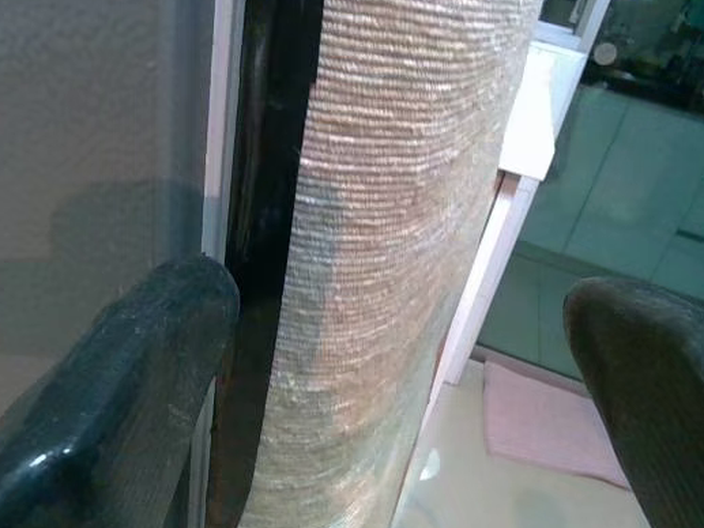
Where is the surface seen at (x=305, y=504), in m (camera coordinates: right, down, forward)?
(-0.012, 0.062, 0.146)

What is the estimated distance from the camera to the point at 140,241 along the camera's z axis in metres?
0.113

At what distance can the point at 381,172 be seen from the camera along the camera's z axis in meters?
0.098

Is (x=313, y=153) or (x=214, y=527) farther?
(x=214, y=527)

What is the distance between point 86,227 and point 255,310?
0.133ft

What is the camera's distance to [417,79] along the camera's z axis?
0.089 m

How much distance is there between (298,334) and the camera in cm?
11.0

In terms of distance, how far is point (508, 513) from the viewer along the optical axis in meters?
1.050

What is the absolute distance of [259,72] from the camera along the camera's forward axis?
8.2cm

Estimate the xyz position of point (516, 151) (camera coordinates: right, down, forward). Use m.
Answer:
(0.183, -0.125, 0.613)

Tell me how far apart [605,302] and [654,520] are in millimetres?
32

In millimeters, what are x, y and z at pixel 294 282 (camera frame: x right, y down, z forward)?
(-11, 3, 103)

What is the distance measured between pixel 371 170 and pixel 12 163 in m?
0.068

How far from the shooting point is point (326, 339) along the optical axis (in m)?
0.115

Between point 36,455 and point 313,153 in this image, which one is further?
point 313,153

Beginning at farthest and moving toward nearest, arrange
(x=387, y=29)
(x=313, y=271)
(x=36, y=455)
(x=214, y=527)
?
(x=214, y=527), (x=313, y=271), (x=387, y=29), (x=36, y=455)

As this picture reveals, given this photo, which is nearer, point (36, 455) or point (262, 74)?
point (36, 455)

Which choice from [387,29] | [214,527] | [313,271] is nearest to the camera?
[387,29]

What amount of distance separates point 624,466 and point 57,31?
0.113 metres

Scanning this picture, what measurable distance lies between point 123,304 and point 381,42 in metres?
0.053

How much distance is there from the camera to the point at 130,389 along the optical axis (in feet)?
0.209

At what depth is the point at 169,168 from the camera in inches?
4.05

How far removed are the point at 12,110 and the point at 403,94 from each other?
0.069m
